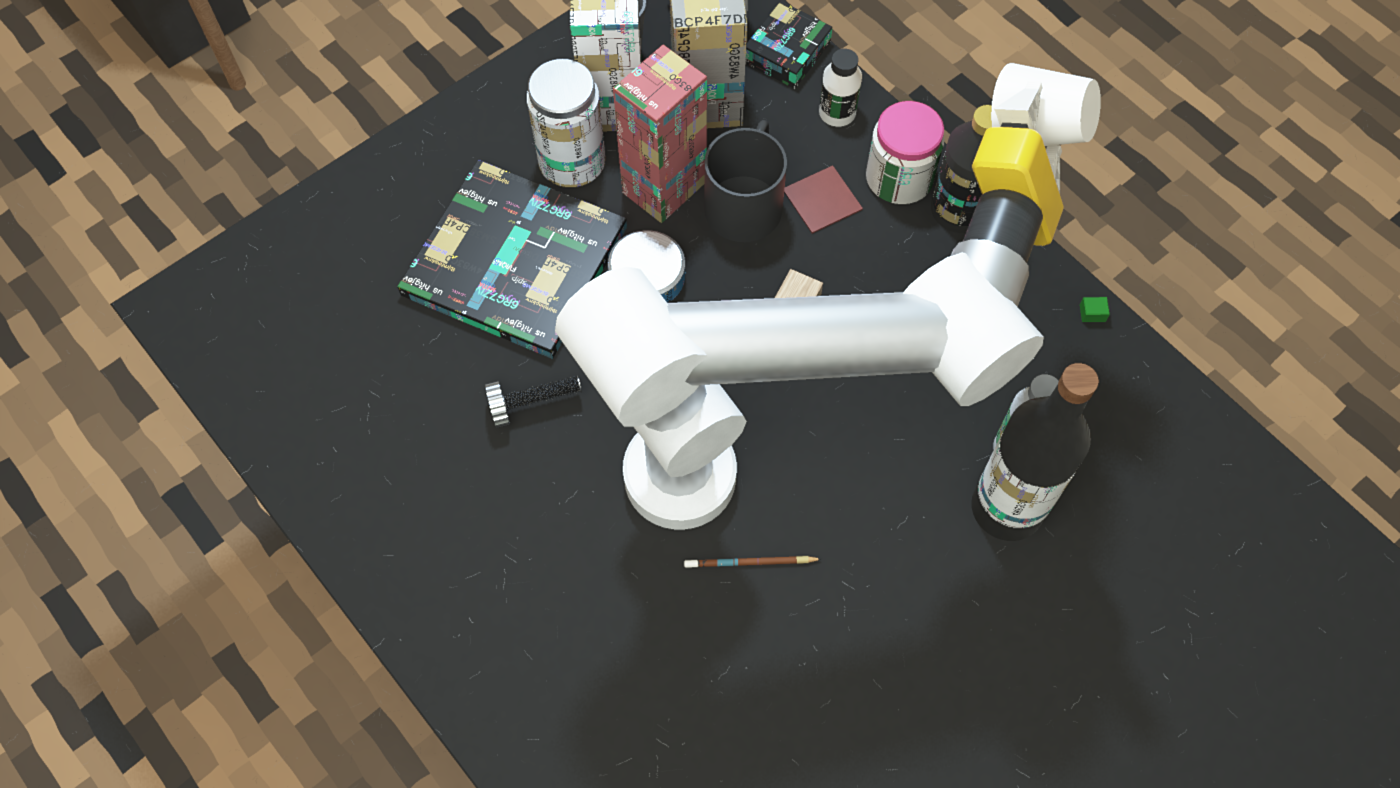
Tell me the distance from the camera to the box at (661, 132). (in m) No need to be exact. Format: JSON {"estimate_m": 1.4}
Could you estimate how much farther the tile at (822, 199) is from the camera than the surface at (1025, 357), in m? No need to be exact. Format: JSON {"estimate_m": 0.4}
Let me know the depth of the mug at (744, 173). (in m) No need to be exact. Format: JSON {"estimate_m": 1.6}
